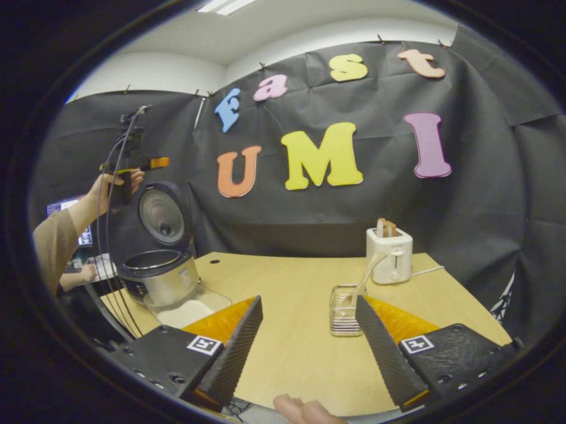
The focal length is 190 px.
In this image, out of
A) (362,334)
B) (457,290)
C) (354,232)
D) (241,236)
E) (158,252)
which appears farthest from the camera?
(241,236)

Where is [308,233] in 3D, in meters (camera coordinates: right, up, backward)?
(0.113, -0.105, -0.840)

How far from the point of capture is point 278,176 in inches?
35.60

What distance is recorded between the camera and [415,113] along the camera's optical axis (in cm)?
54.8

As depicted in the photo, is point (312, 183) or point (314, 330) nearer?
point (314, 330)

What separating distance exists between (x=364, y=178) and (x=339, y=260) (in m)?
0.400

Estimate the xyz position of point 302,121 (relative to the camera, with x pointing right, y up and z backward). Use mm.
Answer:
(78, 497, -834)

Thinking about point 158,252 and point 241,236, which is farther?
point 241,236

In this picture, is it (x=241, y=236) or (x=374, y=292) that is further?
(x=241, y=236)

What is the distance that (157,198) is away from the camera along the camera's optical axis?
0.523 meters

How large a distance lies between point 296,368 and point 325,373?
5.0 centimetres

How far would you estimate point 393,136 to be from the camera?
0.616m

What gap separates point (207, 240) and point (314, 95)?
1136 mm

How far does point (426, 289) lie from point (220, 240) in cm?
108.6

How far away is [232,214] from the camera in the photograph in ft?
3.386

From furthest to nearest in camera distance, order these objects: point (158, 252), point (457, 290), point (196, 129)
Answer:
point (196, 129) → point (158, 252) → point (457, 290)

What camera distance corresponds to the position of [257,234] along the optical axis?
38.39 inches

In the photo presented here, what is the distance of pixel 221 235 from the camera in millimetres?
1116

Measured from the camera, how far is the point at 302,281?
0.618m

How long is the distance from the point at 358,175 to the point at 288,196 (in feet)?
1.084

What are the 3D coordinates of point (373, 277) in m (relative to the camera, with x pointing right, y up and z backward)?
(0.277, -0.227, -0.519)

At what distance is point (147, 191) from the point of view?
50.0cm

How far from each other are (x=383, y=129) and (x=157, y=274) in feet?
3.112
